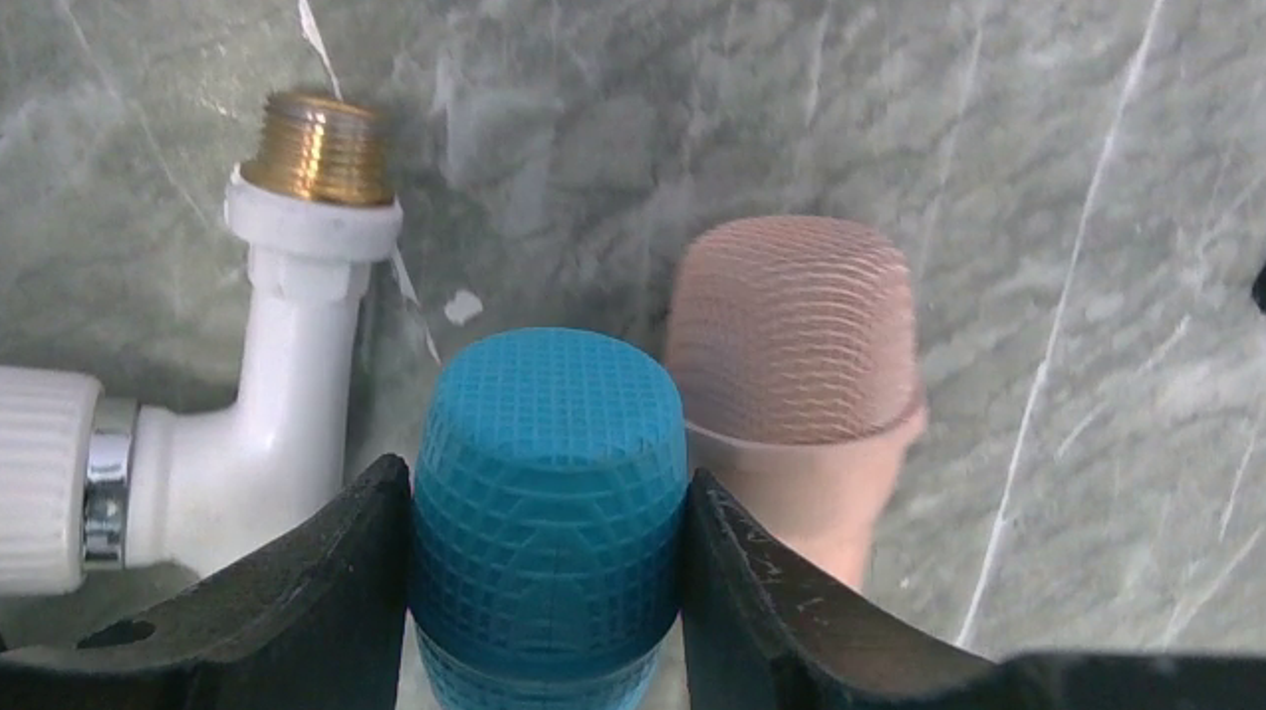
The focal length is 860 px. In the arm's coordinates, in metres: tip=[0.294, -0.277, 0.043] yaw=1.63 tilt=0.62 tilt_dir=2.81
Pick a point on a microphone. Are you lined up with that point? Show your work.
Microphone: at (548, 482)
Spot straight below the gripper: (556, 480)
Gap right in the image: about -0.008 m
Gap up in the image: about 0.015 m
Image right, in the arm's axes = (cos(yaw), sin(yaw)) = (cos(1.63), sin(1.63)) = (-0.059, 0.998)
Image up, in the arm's axes = (-sin(yaw), cos(yaw)) = (-0.998, -0.059)
Move = gap right * image right + gap up * image up = -0.008 * (-0.059, 0.998) + 0.015 * (-0.998, -0.059) = (-0.014, -0.009) m
Goal = tip + move = (0.294, -0.277) + (-0.014, -0.009) = (0.280, -0.286) m
Distance to move = sqrt((-0.014)^2 + (-0.009)^2) = 0.017 m
Lined up (within 0.02 m)? 0.017 < 0.02, so yes
